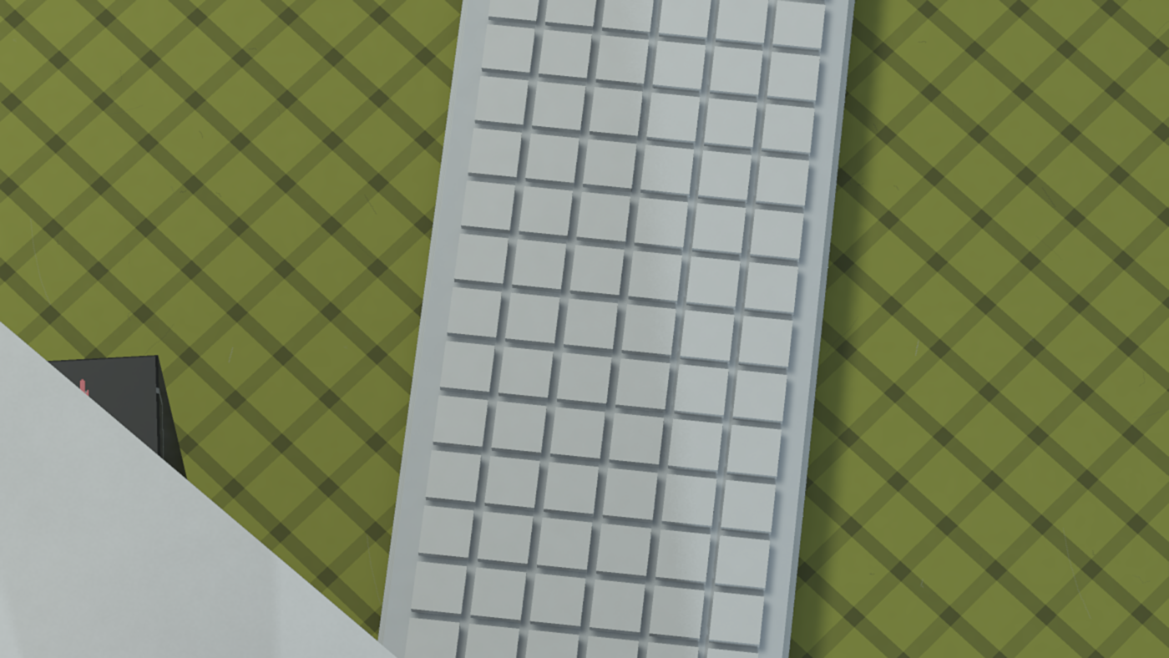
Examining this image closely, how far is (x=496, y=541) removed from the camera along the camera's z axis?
1613mm

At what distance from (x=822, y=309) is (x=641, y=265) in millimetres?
60

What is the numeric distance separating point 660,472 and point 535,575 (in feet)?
0.176

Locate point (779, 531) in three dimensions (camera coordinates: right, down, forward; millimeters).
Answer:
(62, 65, 1617)

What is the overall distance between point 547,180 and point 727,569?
5.80 inches

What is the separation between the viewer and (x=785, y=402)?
1.633 meters

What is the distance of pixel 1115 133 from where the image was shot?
66.33 inches

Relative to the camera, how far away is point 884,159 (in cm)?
168.2

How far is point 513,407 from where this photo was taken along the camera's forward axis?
5.348ft

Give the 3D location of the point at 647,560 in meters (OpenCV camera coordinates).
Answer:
(0.020, 0.074, 1.610)

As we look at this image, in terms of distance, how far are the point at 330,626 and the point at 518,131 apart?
0.704 metres

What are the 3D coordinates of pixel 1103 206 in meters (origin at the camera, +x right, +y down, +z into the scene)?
(0.172, -0.040, 1.675)

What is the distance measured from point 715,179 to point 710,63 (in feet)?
0.143

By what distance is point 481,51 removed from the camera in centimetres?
168.1

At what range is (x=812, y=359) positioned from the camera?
5.377 ft

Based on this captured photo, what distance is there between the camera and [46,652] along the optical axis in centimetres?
97.6

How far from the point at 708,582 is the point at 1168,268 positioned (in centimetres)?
19.1

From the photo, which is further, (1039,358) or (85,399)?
(1039,358)

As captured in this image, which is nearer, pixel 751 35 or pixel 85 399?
pixel 85 399

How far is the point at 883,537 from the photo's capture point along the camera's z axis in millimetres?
1632

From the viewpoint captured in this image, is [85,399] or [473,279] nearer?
[85,399]
